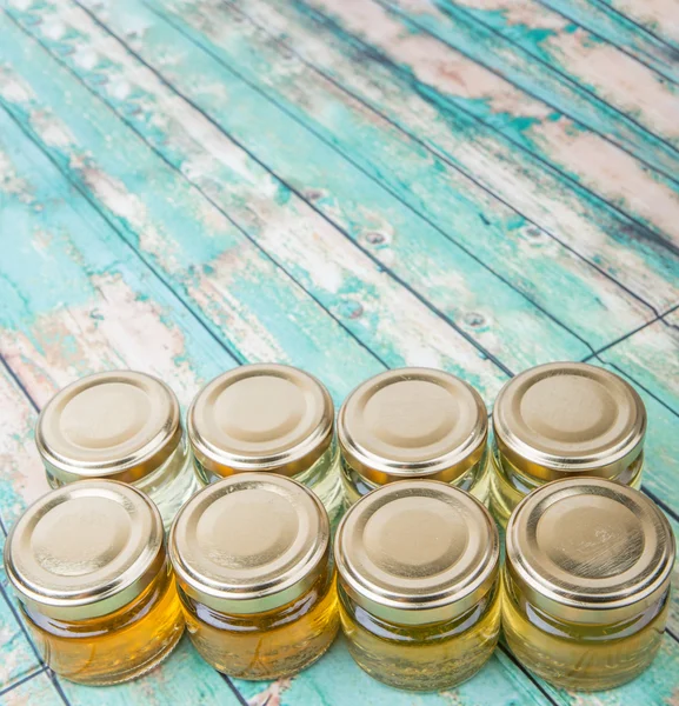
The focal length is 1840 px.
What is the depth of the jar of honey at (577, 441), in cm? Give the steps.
Edge pixels: (505, 383), (505, 526)
Actual size ≈ 4.2 cm
Size in the image = 526 - 383 = 143 px
Distance from the camera = focal length * actual size / size in the image = 1840 * 4.2 / 143 = 54.0 cm
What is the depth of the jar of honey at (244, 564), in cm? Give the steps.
Edge pixels: (253, 472), (253, 681)
Actual size ≈ 5.8 cm
Size in the image = 681 - 472 = 209 px
Distance from the camera = focal length * actual size / size in the image = 1840 * 5.8 / 209 = 51.1 cm
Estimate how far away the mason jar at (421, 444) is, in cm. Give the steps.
Edge pixels: (337, 437), (488, 437)
Actual size ≈ 4.4 cm
Size in the image = 488 - 337 = 151 px
Distance from the camera = focal length * actual size / size in the image = 1840 * 4.4 / 151 = 53.6 cm
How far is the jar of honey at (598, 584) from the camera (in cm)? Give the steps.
Edge pixels: (588, 478), (588, 691)
Actual size ≈ 5.8 cm
Size in the image = 691 - 478 = 213 px
Distance from the camera = focal length * actual size / size in the image = 1840 * 5.8 / 213 = 50.1 cm
